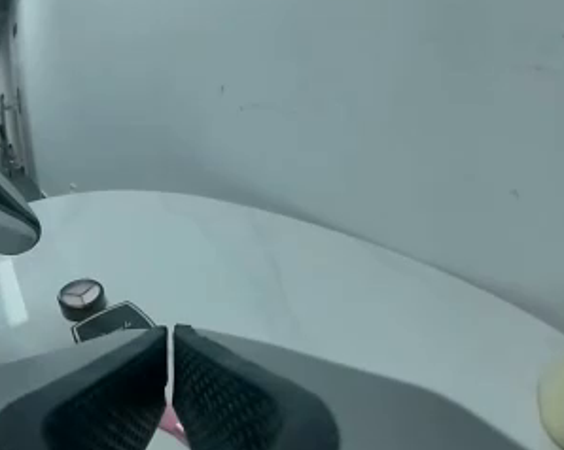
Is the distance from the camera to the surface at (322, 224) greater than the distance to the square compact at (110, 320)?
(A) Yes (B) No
A
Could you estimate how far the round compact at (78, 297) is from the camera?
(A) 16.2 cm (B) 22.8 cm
B
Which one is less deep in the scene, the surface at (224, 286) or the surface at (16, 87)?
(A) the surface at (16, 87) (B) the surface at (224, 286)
B
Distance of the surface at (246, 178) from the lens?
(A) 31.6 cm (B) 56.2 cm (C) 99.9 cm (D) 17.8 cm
B
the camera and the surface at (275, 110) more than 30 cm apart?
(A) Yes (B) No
A
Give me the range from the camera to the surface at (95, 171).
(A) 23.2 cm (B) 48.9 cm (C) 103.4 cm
C
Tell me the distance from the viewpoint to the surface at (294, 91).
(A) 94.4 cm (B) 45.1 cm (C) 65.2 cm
B
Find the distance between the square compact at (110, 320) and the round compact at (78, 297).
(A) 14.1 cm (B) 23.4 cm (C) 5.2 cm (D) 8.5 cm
C
